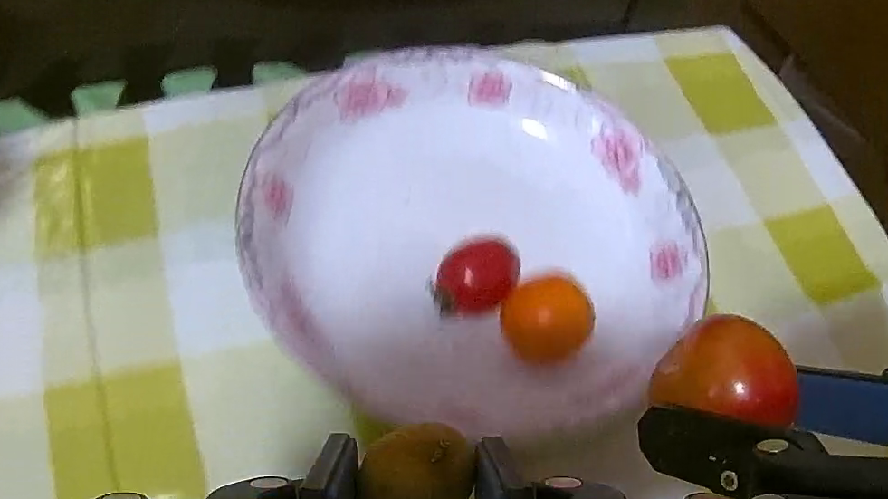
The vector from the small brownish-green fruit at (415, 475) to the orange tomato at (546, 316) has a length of 4.3 inches.
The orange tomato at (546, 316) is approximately 1.3 inches in width.
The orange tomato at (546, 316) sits 9.2 inches from the camera.
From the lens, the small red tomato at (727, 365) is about 6.4 inches away.
